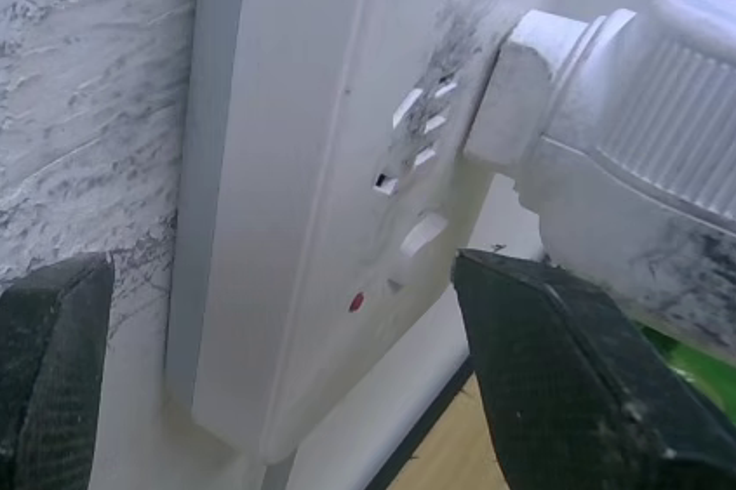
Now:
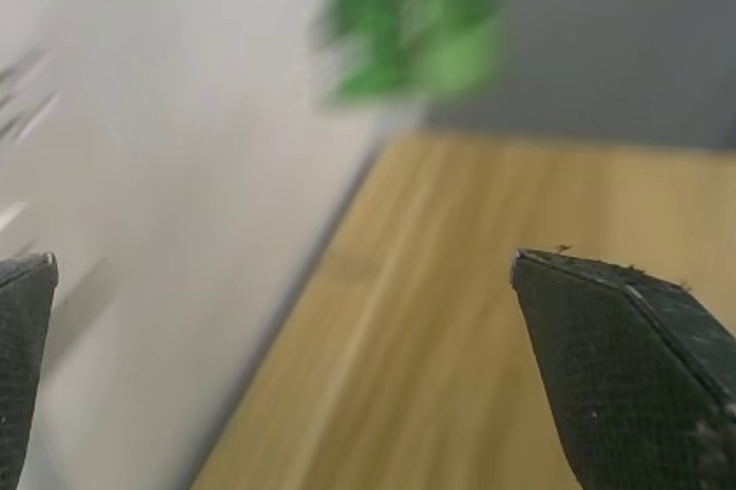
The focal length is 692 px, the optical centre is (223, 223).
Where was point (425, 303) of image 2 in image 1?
hidden
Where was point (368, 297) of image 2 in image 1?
hidden
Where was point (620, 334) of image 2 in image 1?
on the gripper
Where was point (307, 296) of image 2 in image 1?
hidden
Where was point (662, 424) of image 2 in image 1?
on the gripper
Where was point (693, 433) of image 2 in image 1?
on the gripper
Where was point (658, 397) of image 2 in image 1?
on the gripper
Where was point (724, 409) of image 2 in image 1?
on the gripper
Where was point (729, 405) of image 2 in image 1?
on the gripper
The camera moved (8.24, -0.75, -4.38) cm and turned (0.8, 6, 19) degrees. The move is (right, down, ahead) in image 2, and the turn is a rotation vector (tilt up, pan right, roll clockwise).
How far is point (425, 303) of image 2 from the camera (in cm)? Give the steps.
In image 1: hidden, so can't triangulate
Depth by eye: about 44.5 cm
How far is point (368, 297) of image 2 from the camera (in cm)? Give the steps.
In image 1: hidden, so can't triangulate
Depth by eye: about 45.8 cm
